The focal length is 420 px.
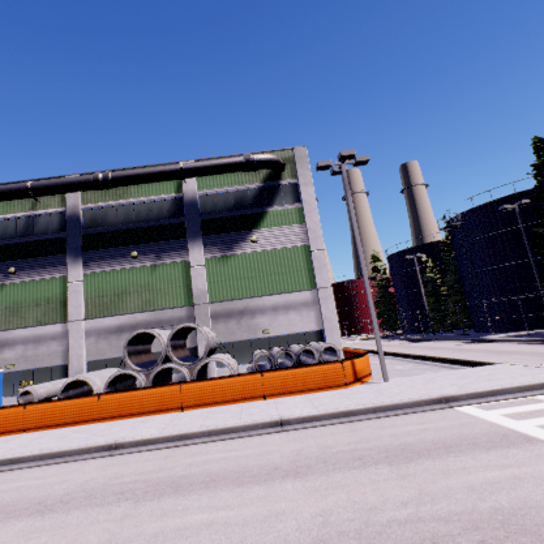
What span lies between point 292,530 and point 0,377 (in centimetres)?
2523

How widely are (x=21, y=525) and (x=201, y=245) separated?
20.5 m

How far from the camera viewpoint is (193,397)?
17315 millimetres

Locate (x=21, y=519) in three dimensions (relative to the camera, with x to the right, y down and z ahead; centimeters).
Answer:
(-479, 467, 824)

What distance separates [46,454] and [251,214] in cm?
1881

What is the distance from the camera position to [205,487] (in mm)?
8822

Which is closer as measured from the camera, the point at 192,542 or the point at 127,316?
the point at 192,542

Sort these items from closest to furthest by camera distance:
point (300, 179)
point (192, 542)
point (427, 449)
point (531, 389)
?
point (192, 542)
point (427, 449)
point (531, 389)
point (300, 179)

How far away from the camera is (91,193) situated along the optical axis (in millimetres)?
27811

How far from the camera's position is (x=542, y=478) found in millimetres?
7321

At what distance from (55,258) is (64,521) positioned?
2254 centimetres

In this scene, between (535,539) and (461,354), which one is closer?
(535,539)

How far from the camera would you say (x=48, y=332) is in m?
26.4

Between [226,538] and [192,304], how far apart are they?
68.4 ft

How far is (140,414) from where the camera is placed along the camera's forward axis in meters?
17.2

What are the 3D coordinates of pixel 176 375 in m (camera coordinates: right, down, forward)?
(-5.97, 6.26, 26.40)

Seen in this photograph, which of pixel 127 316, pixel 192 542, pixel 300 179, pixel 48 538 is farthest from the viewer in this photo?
pixel 300 179

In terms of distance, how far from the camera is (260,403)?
1670cm

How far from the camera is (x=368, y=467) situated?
8.80 m

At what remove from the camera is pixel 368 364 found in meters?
20.5

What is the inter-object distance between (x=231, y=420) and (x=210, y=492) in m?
5.55

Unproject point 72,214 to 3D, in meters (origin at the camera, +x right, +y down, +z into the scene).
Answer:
(-13.56, -3.93, 27.31)
